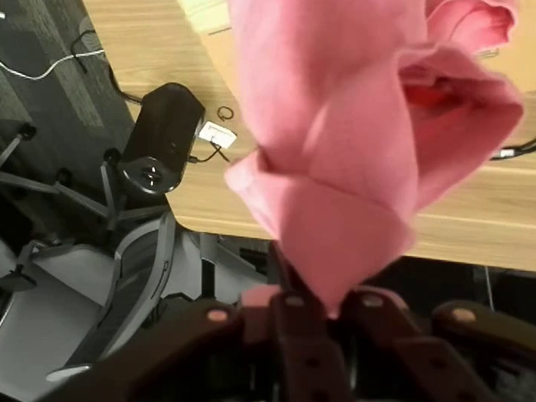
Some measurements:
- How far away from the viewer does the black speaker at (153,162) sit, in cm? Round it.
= 91
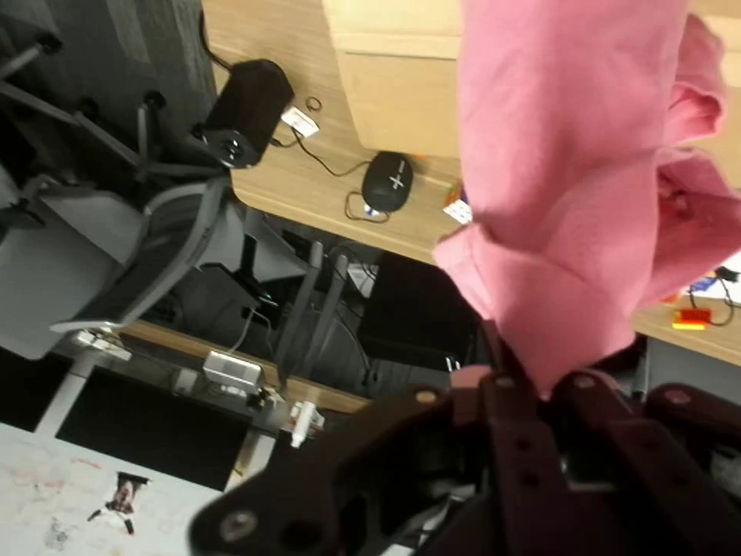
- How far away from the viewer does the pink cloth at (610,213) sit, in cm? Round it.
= 15
